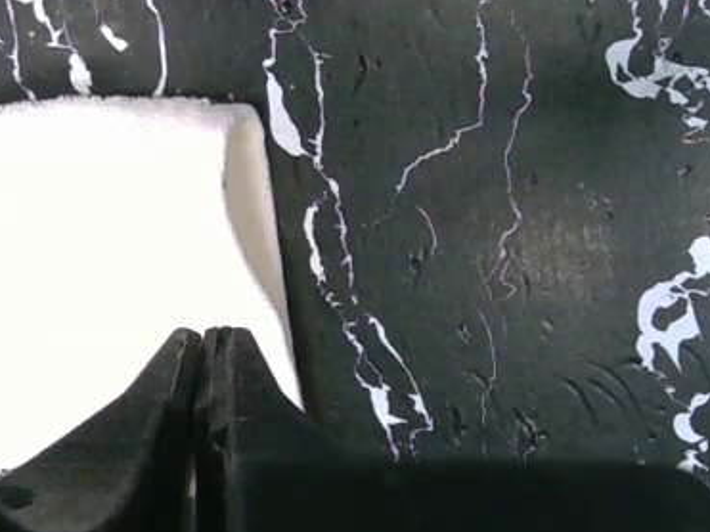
- Pixel (563, 64) is how far from the camera, in centimetres?
- 22.8cm
- What's the depth of the white towel at (10, 261) in this frame, in centimetres?
- 28.8cm
- how far away is pixel (596, 75) from the camera in this shot
Give it in centimetres.
- 22.6cm
